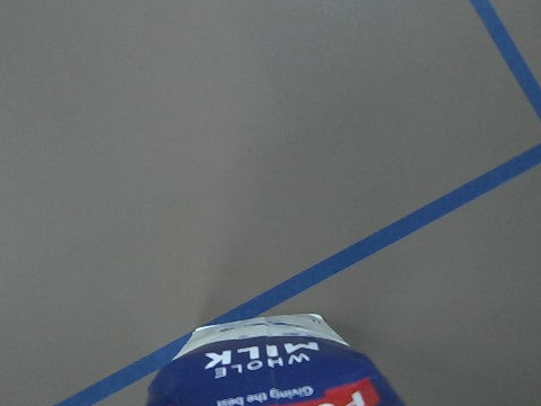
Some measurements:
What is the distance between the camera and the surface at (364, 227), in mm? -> 306 mm
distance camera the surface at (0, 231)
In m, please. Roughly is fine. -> 0.30 m
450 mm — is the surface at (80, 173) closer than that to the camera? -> yes
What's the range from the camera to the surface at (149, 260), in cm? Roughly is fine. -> 30 cm
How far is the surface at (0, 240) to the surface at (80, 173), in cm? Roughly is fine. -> 6 cm
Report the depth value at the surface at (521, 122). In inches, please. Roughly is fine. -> 12 in
